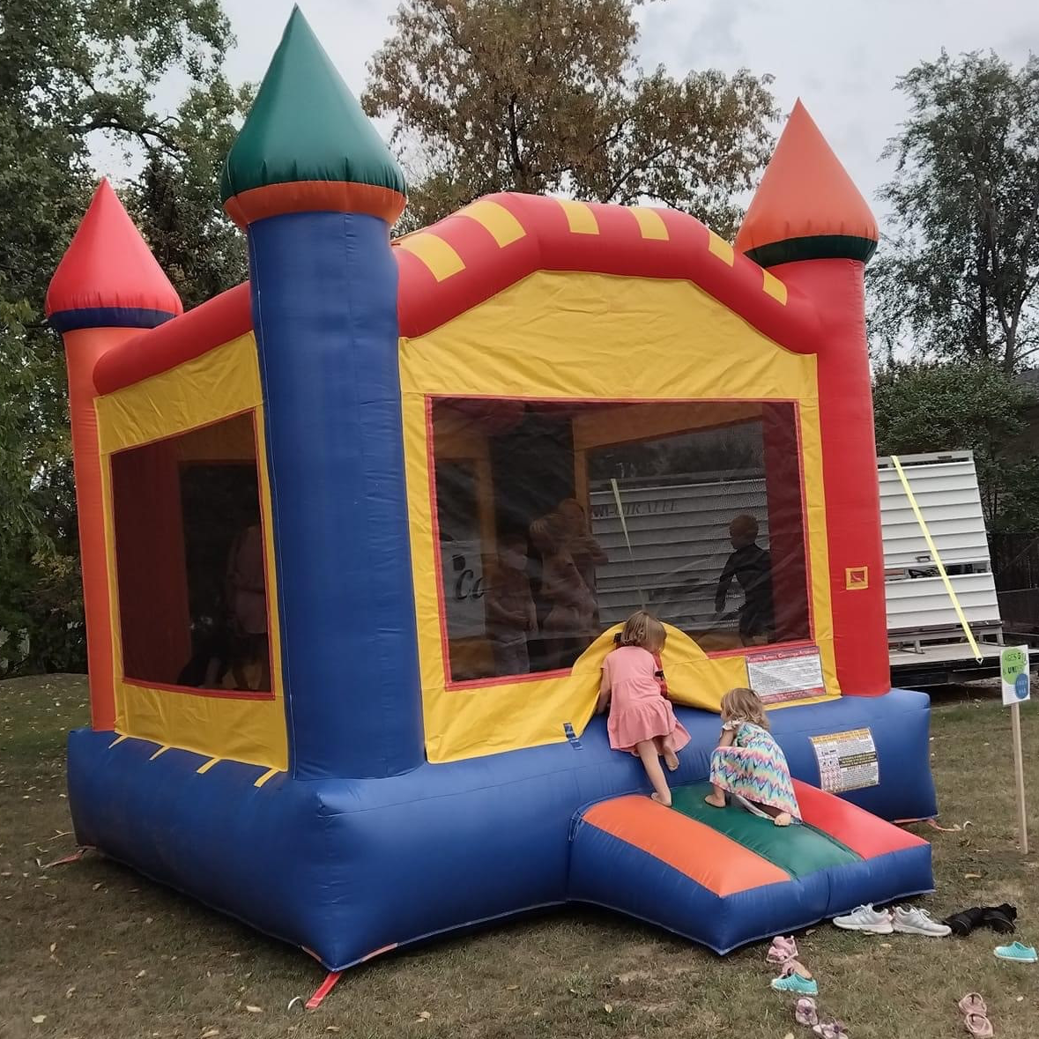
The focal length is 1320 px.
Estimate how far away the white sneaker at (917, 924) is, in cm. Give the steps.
Edges: (893, 920), (949, 927)
Physical size across the view ≈ 23.3 cm
Size in pixels = √((949 - 893)² + (927 - 920)²) = 56 px
Depth = focal length × physical size / size in pixels = 1320 × 23.3 / 56 = 549.2 cm
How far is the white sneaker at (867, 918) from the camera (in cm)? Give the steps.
Edges: (833, 919), (894, 919)
Physical size across the view ≈ 24.8 cm
Size in pixels = 894 - 833 = 61 px
Depth = focal length × physical size / size in pixels = 1320 × 24.8 / 61 = 536.7 cm
